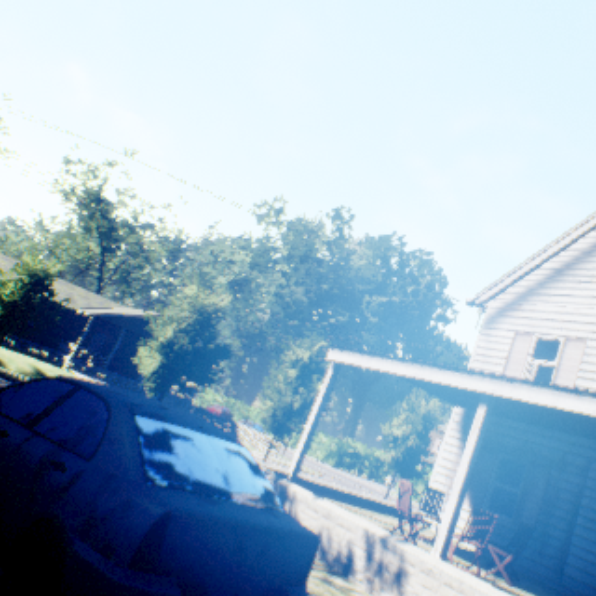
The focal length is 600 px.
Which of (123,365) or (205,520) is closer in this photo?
(205,520)

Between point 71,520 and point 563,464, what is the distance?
12.8 meters

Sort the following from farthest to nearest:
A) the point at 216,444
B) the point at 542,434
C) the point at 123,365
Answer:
1. the point at 123,365
2. the point at 542,434
3. the point at 216,444

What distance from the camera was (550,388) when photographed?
31.5ft

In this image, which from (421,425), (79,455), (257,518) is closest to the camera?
(257,518)

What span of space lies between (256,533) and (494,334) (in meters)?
14.5

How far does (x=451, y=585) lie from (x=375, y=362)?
615 cm

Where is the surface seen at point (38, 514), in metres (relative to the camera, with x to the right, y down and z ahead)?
(-1.80, 1.55, 4.83)

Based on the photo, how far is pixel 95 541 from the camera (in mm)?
4304

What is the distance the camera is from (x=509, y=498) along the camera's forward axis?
15.3 meters

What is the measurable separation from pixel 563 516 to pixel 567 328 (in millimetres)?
4973

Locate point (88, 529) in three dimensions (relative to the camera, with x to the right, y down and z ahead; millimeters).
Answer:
(-1333, 1529, 4389)

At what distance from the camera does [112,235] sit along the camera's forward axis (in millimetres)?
82508

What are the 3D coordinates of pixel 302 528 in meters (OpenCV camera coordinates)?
(0.08, 1.88, 5.08)

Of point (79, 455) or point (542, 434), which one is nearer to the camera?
point (79, 455)

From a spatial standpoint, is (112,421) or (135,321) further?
(135,321)

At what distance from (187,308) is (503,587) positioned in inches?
753

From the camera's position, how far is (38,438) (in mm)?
5479

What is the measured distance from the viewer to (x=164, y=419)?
5353 mm

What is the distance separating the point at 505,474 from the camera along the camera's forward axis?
51.4 ft

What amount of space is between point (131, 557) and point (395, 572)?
5875 millimetres

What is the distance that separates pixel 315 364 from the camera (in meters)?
31.2

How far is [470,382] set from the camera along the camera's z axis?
11.1 m
